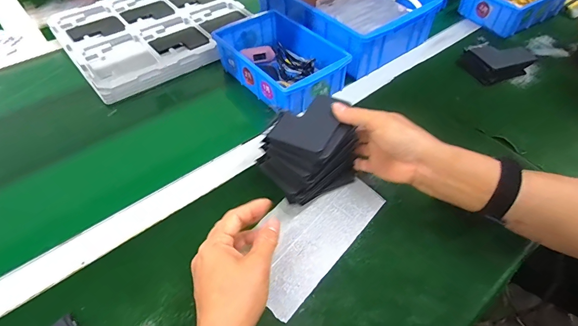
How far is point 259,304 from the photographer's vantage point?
269 mm

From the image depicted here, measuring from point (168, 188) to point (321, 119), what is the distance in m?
0.214

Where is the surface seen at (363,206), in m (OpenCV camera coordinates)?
(0.092, 0.053, 0.409)

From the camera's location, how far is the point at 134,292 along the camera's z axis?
348mm

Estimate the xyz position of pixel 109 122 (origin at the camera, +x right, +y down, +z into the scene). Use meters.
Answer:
(-0.268, -0.061, 0.530)

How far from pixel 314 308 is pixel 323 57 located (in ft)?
1.310

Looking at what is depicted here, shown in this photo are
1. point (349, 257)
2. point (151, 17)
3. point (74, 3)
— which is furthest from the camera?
point (74, 3)

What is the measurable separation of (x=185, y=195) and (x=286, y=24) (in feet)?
1.150

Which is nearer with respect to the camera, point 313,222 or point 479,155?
point 479,155

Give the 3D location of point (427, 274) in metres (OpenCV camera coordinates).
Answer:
(0.148, 0.118, 0.351)

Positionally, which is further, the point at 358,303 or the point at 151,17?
the point at 151,17

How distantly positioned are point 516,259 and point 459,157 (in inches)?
5.47

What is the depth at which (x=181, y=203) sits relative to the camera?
1.378 ft

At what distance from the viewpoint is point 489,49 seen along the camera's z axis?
1.929ft

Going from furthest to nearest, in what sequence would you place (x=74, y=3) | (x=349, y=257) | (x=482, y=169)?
(x=74, y=3) → (x=349, y=257) → (x=482, y=169)

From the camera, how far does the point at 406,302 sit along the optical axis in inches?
13.05

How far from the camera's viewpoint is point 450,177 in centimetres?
32.8

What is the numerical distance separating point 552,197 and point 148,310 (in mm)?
404

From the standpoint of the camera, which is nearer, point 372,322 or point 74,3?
point 372,322

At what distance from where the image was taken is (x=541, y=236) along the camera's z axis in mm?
324

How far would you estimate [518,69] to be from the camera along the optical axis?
0.577 meters

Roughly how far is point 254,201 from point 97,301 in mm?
182

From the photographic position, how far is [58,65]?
1.953 feet
